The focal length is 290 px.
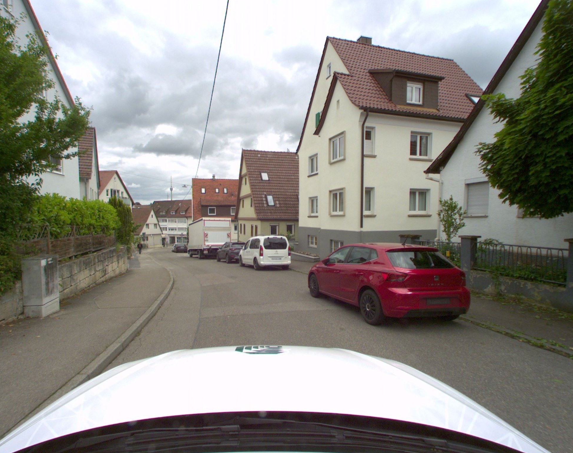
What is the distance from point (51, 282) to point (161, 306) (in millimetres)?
2380

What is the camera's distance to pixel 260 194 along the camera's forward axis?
1037 inches

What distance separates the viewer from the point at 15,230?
4443 millimetres

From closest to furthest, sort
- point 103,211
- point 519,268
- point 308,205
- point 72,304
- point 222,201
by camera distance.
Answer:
point 72,304 < point 519,268 < point 103,211 < point 308,205 < point 222,201

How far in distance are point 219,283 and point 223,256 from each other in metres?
10.6

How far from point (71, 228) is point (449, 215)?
37.0 feet

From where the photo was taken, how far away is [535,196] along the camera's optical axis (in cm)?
571

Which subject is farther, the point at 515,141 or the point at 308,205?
the point at 308,205

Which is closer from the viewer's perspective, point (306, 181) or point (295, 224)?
point (306, 181)

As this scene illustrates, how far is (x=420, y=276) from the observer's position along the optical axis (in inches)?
193

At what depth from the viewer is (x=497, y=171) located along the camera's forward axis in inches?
244

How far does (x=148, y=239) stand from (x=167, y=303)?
224 ft

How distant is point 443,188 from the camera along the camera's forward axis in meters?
10.7

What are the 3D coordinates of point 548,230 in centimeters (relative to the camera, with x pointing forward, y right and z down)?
(791, 642, 12)

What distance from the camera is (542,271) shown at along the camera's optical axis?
7.12m

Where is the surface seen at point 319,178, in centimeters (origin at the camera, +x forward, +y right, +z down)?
(1961, 205, -311)

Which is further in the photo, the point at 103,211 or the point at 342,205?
the point at 342,205

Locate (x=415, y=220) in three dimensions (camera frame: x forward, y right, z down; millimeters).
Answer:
(15631, 6490, -304)

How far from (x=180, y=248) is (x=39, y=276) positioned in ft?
128

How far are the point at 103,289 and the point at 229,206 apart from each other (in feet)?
122

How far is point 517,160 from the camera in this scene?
5.54m

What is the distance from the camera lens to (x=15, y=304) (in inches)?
172

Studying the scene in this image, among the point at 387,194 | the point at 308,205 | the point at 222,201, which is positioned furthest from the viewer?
the point at 222,201
